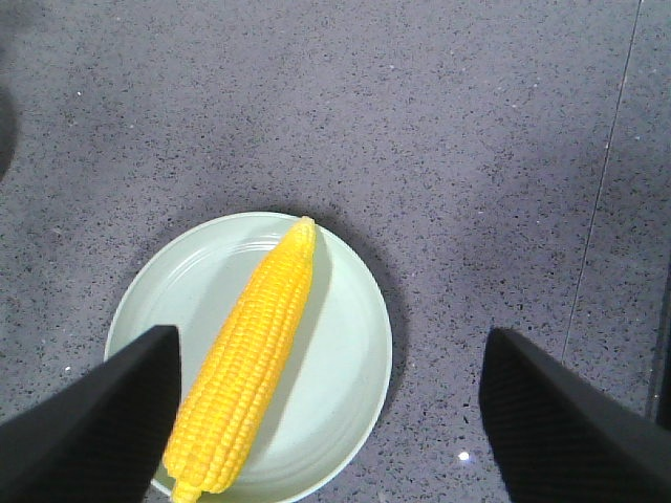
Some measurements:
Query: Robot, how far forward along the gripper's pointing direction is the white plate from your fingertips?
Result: 17.8 centimetres.
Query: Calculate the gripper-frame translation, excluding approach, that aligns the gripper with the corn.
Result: Left: 6.4 centimetres and down: 13.7 centimetres.
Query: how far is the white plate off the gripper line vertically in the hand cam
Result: Down: 15.9 centimetres.
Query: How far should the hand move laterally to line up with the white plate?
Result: Left: 0.4 centimetres.
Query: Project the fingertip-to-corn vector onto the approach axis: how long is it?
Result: 15.1 centimetres.
